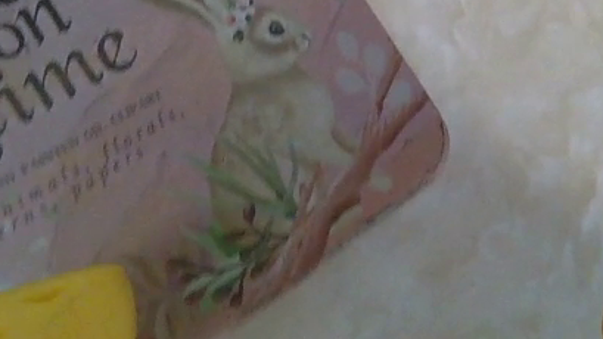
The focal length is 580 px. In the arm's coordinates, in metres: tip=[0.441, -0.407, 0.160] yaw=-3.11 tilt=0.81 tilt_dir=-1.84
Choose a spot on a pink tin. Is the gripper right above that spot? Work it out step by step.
Pink tin: pixel (126, 98)
Going straight down, the gripper lands at: (303, 290)
Offset right in the image ≈ -0.047 m
Offset up in the image ≈ 0.043 m
Image right, in the arm's axes = (cos(yaw), sin(yaw)) = (cos(-3.11), sin(-3.11)) = (-1.000, -0.032)
Image up, in the arm's axes = (-sin(yaw), cos(yaw)) = (0.032, -1.000)
Move = offset right * image right + offset up * image up = -0.047 * (-1.000, -0.032) + 0.043 * (0.032, -1.000) = (0.048, -0.041) m
New position = tip + move = (0.441, -0.407) + (0.048, -0.041) = (0.489, -0.448) m
Distance to move = sqrt(0.048^2 + (-0.041)^2) = 0.063 m
Lined up (within 0.02 m)? 0.063 >= 0.02, so no
